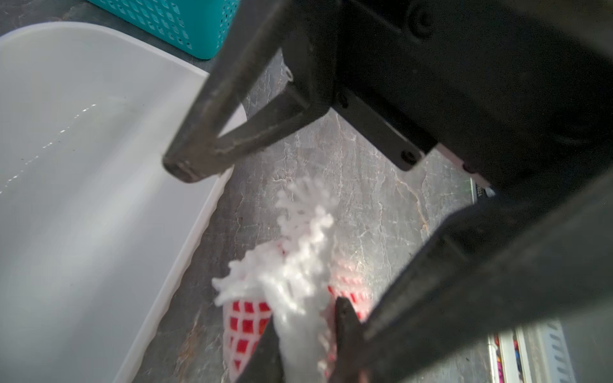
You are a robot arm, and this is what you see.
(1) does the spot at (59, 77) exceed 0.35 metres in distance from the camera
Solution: nope
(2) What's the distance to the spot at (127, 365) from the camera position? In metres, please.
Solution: The depth is 0.100 metres.
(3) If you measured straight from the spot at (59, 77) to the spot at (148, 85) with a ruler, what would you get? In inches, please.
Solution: Close to 2.1 inches.
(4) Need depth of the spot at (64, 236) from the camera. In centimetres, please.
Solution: About 16.0 centimetres from the camera.
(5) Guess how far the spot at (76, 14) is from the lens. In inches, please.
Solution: That's 9.2 inches.
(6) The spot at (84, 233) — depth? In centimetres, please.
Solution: Close to 16.4 centimetres.
